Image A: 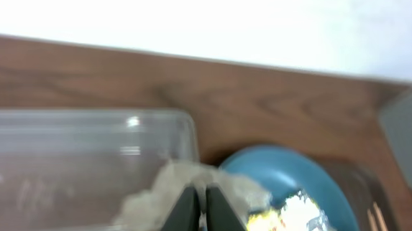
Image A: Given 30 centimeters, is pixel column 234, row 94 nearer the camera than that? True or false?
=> false
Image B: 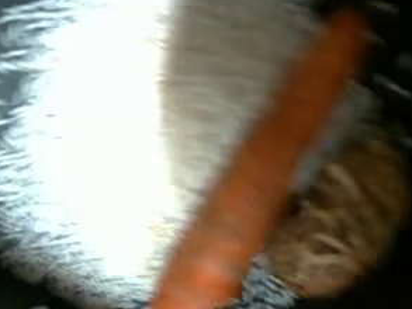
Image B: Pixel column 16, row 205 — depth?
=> 17 centimeters
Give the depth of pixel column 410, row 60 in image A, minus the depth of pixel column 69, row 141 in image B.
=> 33 centimeters
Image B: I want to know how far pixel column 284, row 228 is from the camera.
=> 17 centimeters
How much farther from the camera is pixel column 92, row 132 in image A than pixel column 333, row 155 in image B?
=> 17 centimeters
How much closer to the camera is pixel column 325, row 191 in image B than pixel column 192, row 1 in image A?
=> 21 centimeters
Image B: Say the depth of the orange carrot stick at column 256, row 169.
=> 17 centimeters
